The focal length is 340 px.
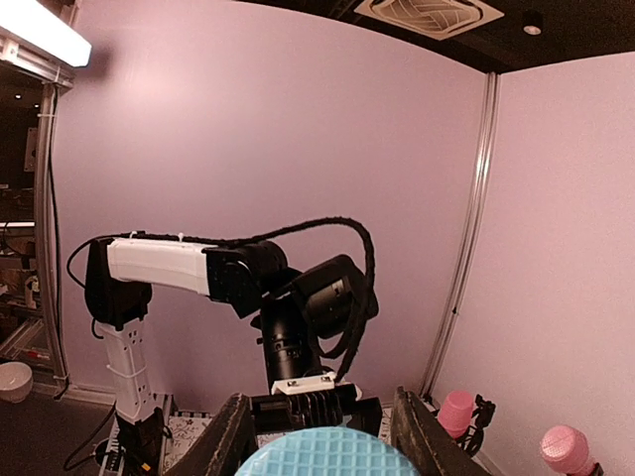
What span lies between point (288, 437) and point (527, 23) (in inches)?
120.56

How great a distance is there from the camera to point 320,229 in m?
0.744

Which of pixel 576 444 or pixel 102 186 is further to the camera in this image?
pixel 102 186

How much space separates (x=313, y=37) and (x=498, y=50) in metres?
2.840

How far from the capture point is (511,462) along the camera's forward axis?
57.6 centimetres

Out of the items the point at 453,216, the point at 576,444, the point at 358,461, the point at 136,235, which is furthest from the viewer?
the point at 453,216

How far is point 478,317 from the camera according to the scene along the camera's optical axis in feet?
2.594

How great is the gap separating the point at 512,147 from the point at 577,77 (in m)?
0.245

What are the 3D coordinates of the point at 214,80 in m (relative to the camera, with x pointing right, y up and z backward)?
(-0.209, 0.313, -0.612)

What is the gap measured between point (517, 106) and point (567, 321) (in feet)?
1.691

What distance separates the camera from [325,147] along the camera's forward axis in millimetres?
706

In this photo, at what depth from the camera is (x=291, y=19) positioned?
619 millimetres

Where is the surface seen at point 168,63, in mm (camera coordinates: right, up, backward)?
(-305, 348, -578)

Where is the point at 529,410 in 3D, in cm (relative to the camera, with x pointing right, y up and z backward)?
(46.3, -38.3, -57.7)

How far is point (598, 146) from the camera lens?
0.481 meters

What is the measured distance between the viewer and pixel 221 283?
335 millimetres

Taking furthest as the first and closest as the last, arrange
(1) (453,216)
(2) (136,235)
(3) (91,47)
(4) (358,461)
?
(1) (453,216), (3) (91,47), (2) (136,235), (4) (358,461)

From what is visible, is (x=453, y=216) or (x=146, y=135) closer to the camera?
(x=146, y=135)

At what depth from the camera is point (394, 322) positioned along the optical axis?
0.857 meters

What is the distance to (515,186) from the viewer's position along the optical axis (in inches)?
27.80

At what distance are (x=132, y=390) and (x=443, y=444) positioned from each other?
550mm

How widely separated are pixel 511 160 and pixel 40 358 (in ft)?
4.529

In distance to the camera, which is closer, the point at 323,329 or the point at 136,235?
the point at 323,329
